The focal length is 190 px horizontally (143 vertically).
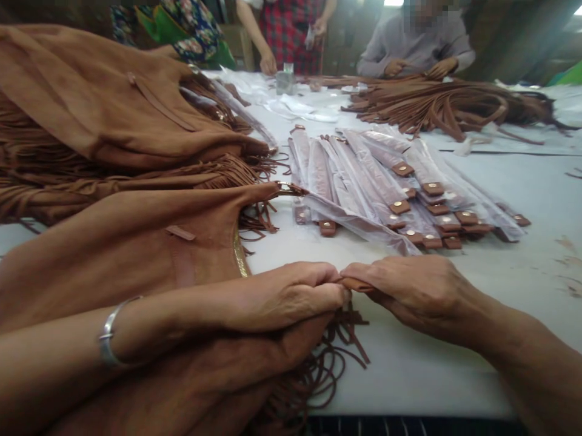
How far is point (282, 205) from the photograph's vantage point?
0.343 metres

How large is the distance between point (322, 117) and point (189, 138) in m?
0.532

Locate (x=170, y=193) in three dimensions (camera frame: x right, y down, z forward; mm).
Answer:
(-145, -41, 249)

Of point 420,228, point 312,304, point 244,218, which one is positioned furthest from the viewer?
point 244,218

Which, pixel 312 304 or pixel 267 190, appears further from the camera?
pixel 267 190

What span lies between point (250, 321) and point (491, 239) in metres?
0.391

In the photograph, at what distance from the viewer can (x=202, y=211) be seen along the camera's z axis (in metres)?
0.258

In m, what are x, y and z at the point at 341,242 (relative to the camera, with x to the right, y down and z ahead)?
(0.077, 0.048, 0.283)

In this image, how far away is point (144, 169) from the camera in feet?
0.943

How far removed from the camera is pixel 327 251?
0.923ft

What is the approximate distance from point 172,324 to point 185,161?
0.275 metres

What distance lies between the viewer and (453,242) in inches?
9.75

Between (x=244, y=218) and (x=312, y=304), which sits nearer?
(x=312, y=304)

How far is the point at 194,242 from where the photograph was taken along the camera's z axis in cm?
25.1

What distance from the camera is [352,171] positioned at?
1.129 ft

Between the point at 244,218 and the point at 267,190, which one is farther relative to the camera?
the point at 244,218

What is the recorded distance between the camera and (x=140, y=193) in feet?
0.800

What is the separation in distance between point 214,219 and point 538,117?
1.179 meters

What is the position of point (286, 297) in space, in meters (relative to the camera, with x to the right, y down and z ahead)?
(-0.002, 0.073, 0.134)

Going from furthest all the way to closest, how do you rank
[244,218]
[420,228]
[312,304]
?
[244,218] → [420,228] → [312,304]

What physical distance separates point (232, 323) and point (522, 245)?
42.9 centimetres

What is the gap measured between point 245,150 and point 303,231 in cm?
26.0

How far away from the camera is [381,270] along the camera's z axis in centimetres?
14.2
